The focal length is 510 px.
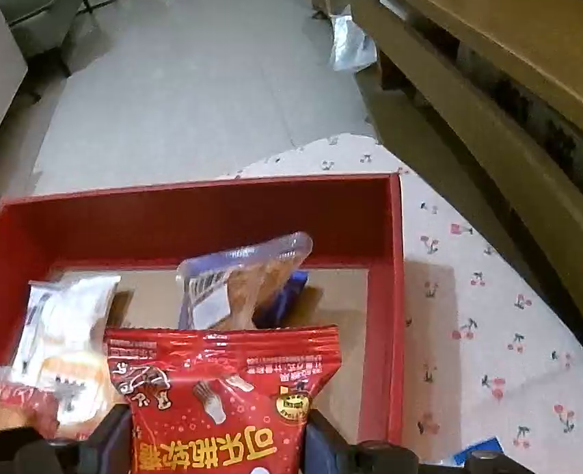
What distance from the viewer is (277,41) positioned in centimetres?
140.0

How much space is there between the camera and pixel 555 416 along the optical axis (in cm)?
24.7

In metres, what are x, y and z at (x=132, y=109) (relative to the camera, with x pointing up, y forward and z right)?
(0.336, 1.239, -0.397)

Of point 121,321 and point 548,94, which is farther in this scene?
point 121,321

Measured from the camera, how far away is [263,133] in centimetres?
103.8

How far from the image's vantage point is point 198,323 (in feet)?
0.900

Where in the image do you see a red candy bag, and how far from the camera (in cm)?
(218, 441), 12.5 cm

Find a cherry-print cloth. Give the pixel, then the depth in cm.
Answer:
(516, 344), 28.4 cm

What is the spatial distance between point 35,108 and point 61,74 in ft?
0.815

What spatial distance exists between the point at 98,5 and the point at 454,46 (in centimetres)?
230.4

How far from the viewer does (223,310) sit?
0.875ft

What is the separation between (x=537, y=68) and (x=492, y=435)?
0.714 feet

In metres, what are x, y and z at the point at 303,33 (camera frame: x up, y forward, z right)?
(0.596, 1.418, 0.051)

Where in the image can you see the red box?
(392,304)

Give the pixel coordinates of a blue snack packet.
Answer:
(482, 445)

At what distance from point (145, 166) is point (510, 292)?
2.806 ft

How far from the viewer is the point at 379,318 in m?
0.307

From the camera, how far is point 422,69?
20.34 inches

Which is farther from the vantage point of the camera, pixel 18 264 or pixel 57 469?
pixel 18 264

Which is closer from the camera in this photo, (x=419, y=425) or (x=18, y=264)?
(x=419, y=425)

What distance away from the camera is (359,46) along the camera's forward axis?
87.5 cm
